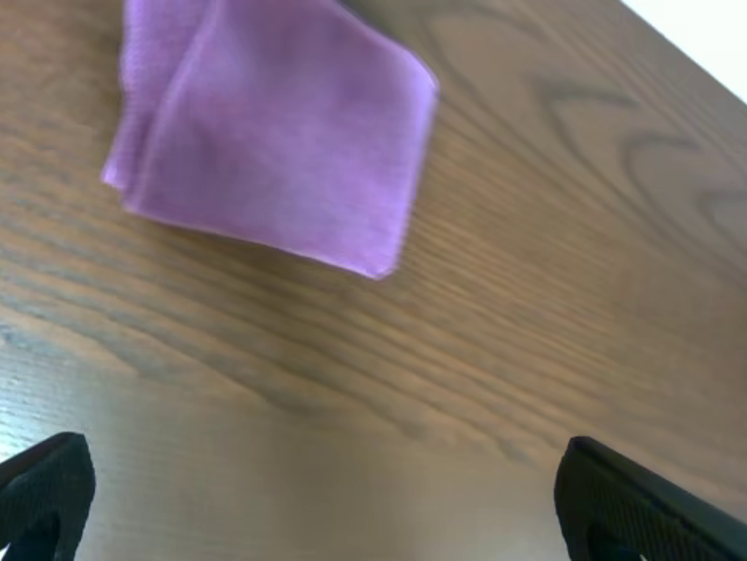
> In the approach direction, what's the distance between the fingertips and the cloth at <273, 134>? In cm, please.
It's 17.4 cm.
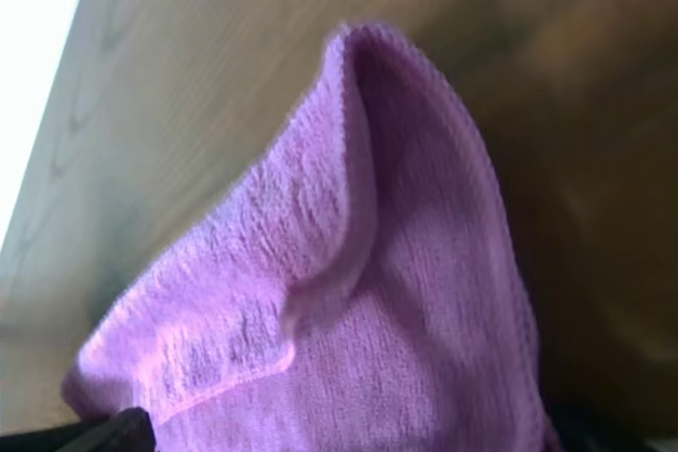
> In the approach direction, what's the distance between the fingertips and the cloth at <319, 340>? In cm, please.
It's 4.3 cm.
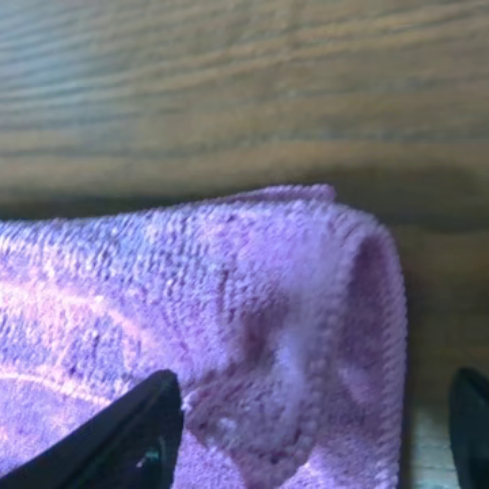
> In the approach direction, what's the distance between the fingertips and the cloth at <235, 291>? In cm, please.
It's 1.7 cm.
